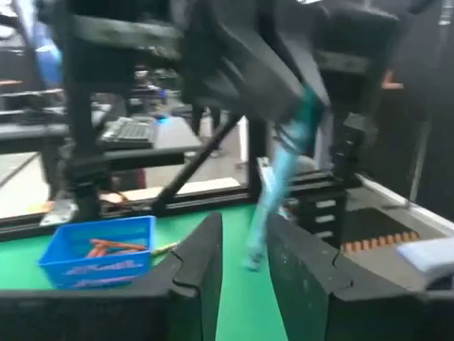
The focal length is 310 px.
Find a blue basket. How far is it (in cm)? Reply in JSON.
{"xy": [75, 271], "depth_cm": 41.3}
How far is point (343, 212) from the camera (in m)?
0.752
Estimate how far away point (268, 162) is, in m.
0.667
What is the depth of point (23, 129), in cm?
88.2
